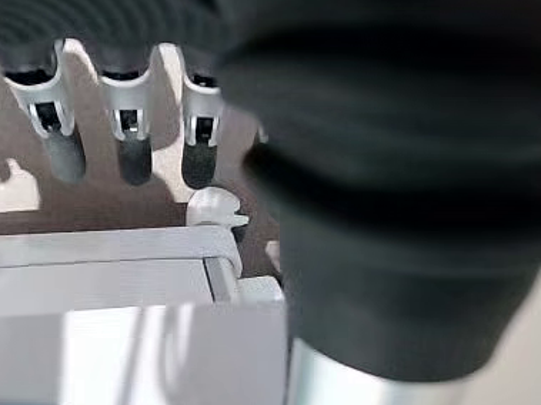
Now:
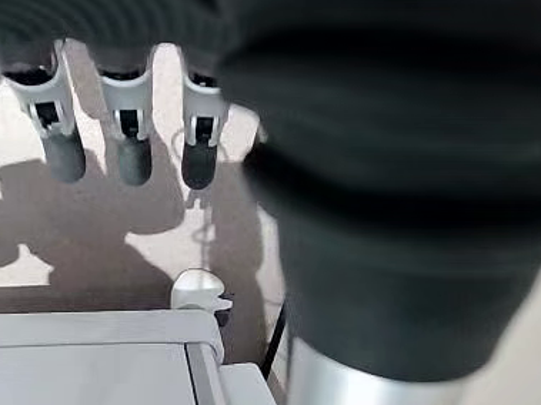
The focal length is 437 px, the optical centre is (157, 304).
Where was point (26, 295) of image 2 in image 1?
[41, 218]
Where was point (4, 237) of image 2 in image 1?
[15, 156]
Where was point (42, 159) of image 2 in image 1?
hidden
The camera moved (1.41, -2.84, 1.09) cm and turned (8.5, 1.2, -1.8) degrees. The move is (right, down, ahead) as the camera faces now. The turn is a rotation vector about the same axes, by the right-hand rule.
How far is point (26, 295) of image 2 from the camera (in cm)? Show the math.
Same point in image 1: (41, 218)
Lens distortion: small
Without the rotation = (41, 218) rotated by (-8.5, -1.2, 1.8) degrees = (35, 280)
Parallax in y = 280 - 295 = -15 px
Pixels from centre = 280 - 304 = -24 px
Depth = (focal length * move down - pixels from centre * move ahead) / parallax = (437 * (-2.84) - (-24) * 1.09) / (-15) = (-1241.08 - (-26.16)) / (-15) = -1214.92 / (-15) = 81.0 cm
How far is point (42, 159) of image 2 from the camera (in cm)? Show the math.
Same point in image 1: hidden, so can't triangulate
Estimated depth ~ 70.5 cm
